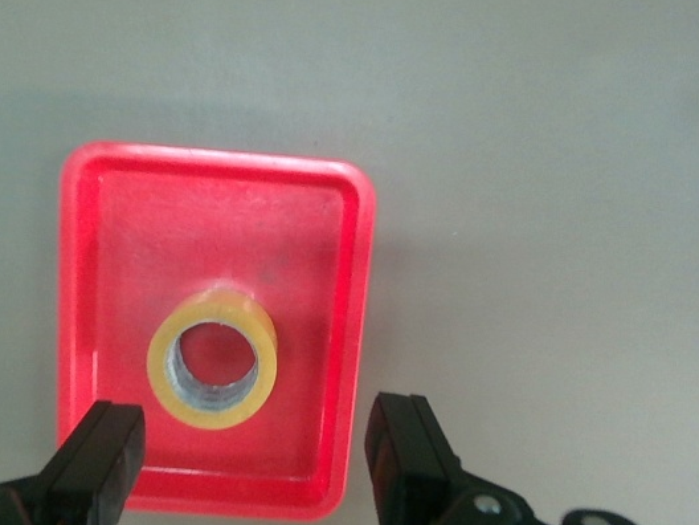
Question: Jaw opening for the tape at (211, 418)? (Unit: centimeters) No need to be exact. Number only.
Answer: 11

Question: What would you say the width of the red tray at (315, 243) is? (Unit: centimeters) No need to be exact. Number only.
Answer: 27

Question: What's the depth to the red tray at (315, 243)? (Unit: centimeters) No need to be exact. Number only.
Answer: 47

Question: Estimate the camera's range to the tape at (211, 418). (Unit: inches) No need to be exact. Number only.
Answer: 17

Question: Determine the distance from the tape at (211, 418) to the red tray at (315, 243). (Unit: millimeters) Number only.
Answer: 179

